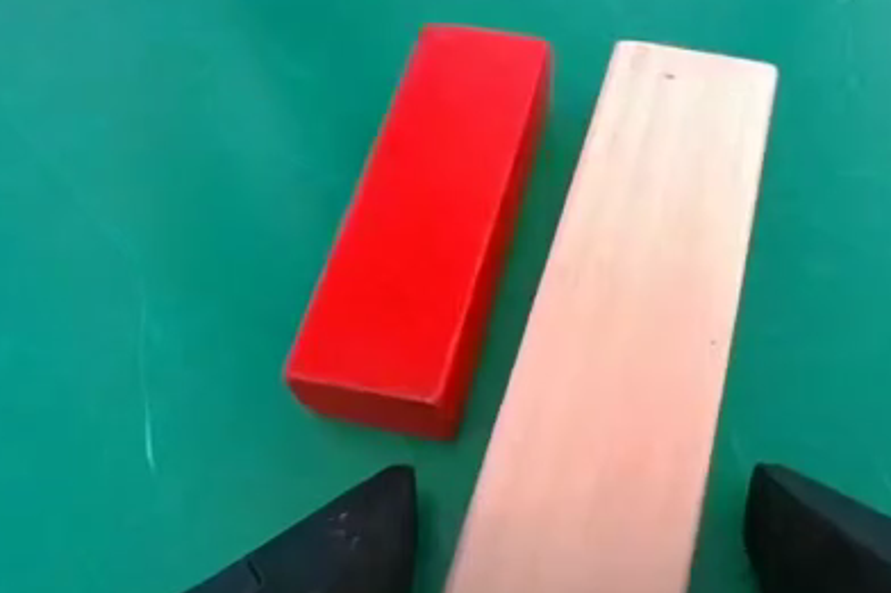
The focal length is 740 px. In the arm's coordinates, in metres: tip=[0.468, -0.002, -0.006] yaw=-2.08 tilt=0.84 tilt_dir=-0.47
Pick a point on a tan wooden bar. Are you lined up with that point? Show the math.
Tan wooden bar: pixel (612, 376)
Spot straight below the gripper: (583, 513)
Gap right in the picture ≈ 0.003 m
Gap up in the picture ≈ 0.010 m
Picture right, in the arm's axes = (cos(yaw), sin(yaw)) = (cos(-2.08), sin(-2.08)) = (-0.487, -0.873)
Picture up, in the arm's axes = (-sin(yaw), cos(yaw)) = (0.873, -0.487)
Move = gap right · picture right + gap up · picture up = 0.003 · (-0.487, -0.873) + 0.010 · (0.873, -0.487) = (0.007, -0.007) m
Target = tip + move = (0.468, -0.002) + (0.007, -0.007) = (0.475, -0.009) m
Length of the move = √(0.007² + (-0.007)²) = 0.010 m
Lined up (within 0.02 m)? 0.010 < 0.02, so yes
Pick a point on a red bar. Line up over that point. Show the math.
Red bar: pixel (419, 219)
Spot straight below the gripper: (583, 513)
Gap right in the picture ≈ -0.023 m
Gap up in the picture ≈ 0.037 m
Picture right, in the arm's axes = (cos(yaw), sin(yaw)) = (cos(-2.08), sin(-2.08)) = (-0.487, -0.873)
Picture up, in the arm's axes = (-sin(yaw), cos(yaw)) = (0.873, -0.487)
Move = gap right · picture right + gap up · picture up = -0.023 · (-0.487, -0.873) + 0.037 · (0.873, -0.487) = (0.044, 0.002) m
Target = tip + move = (0.468, -0.002) + (0.044, 0.002) = (0.512, 0.000) m
Length of the move = √(0.044² + 0.002²) = 0.044 m
Already lined up (within 0.02 m)? 0.044 ≥ 0.02, so no
